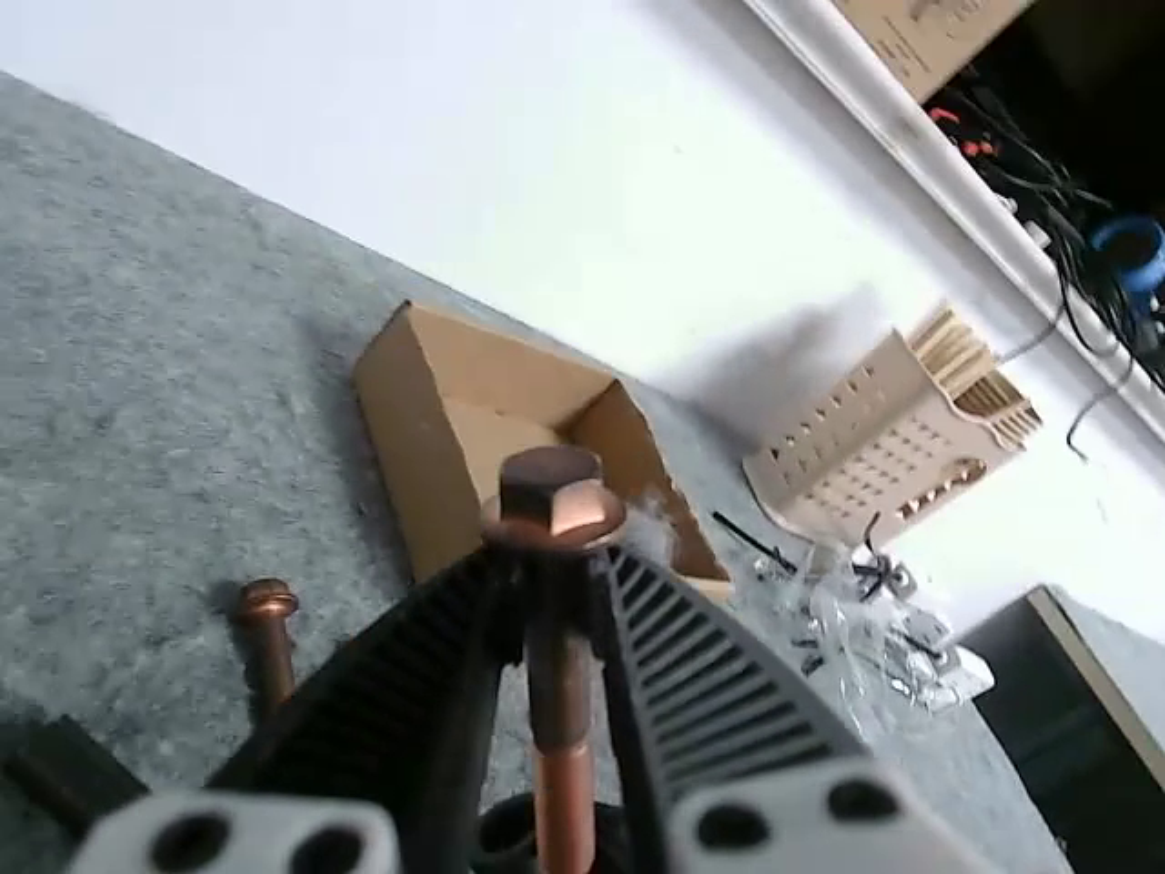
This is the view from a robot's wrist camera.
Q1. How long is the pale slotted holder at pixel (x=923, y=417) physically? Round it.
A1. It's 0.20 m long.

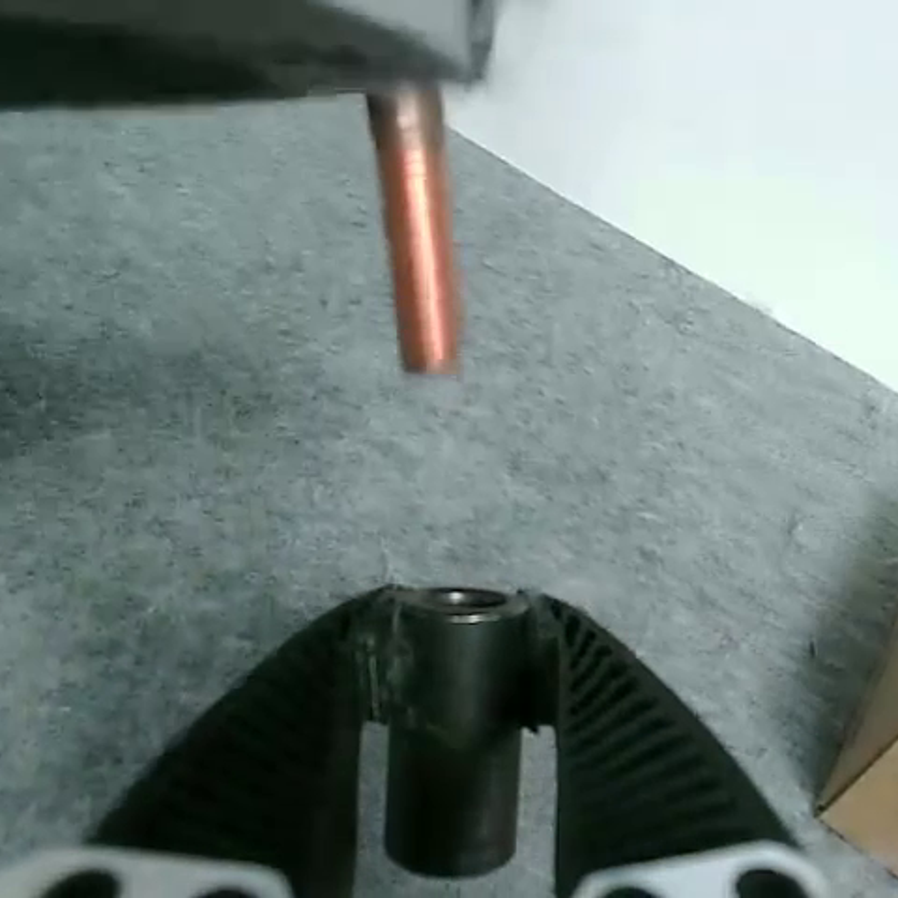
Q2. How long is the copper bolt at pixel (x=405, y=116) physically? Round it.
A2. It's 0.03 m long.

